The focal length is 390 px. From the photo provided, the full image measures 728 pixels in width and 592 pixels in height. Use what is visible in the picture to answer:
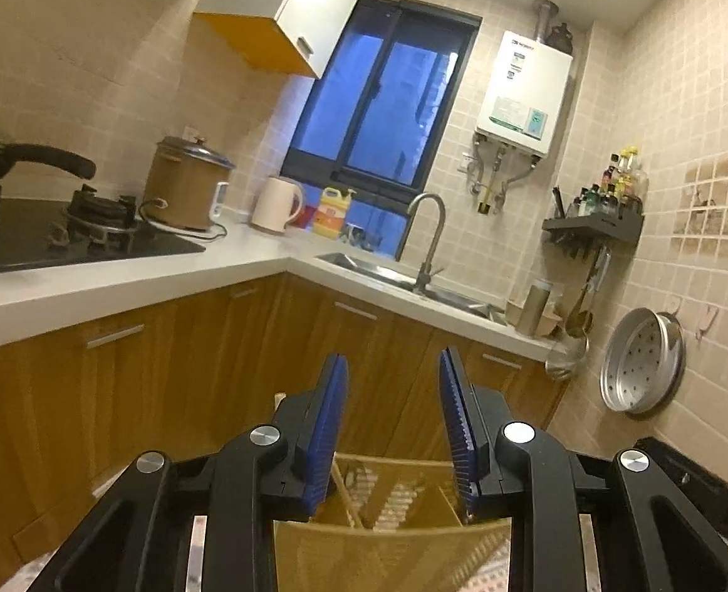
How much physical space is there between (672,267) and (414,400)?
89.1 cm

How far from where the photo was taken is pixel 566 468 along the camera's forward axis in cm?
6.6

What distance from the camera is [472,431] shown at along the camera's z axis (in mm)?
84

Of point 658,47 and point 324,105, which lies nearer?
point 658,47

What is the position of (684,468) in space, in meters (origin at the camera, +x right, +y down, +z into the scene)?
(0.158, 0.093, 0.130)

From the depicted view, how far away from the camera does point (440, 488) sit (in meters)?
0.292

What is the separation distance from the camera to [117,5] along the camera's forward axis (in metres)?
0.670

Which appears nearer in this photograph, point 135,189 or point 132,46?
point 132,46

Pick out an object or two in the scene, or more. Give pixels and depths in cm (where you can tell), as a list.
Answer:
- pale wooden stick (348,498)
- yellow slotted utensil basket (384,560): 21.0 cm

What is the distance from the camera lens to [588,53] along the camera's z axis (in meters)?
1.308

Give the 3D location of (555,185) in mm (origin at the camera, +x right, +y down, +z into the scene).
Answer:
(810, -461, 1445)

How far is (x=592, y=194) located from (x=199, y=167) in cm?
119.4

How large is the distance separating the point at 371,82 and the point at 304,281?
1.154 meters

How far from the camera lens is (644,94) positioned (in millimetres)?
1014

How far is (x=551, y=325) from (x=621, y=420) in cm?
56.1

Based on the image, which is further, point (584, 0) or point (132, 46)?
point (584, 0)

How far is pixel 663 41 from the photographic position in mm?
866

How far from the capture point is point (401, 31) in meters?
1.658
